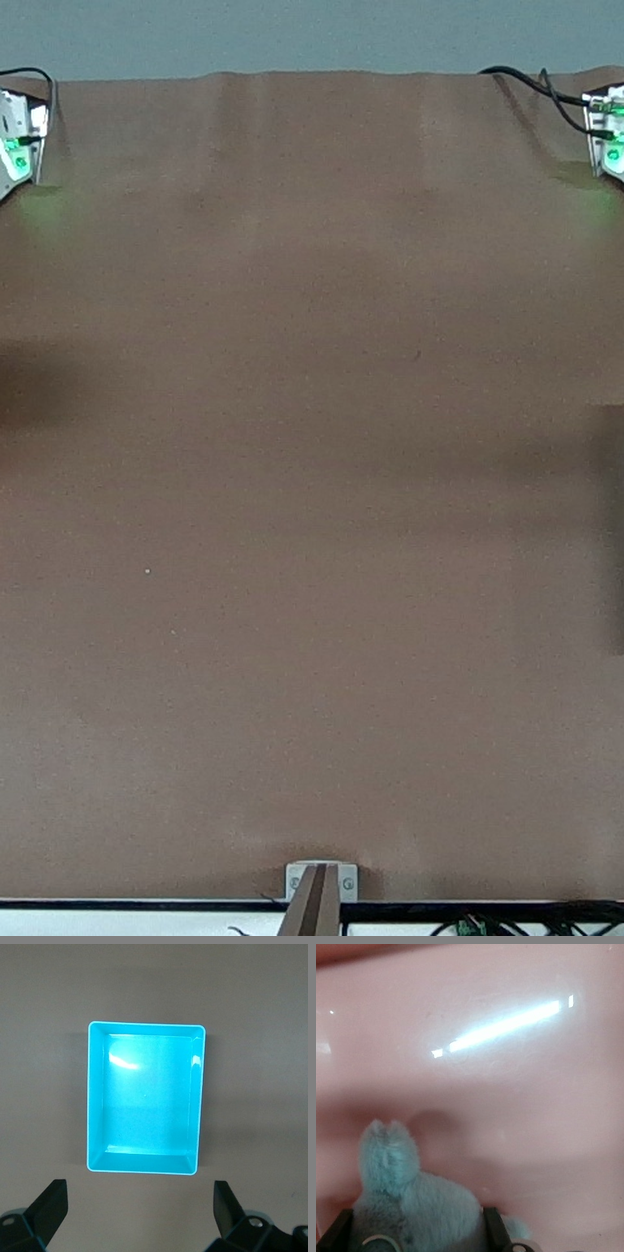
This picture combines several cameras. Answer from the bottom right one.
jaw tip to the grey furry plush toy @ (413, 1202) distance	1.3in.
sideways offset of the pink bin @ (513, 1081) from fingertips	Right by 2.1in.
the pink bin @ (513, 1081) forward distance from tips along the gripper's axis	0.5in.
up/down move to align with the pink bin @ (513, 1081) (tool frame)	Up by 3.0in.
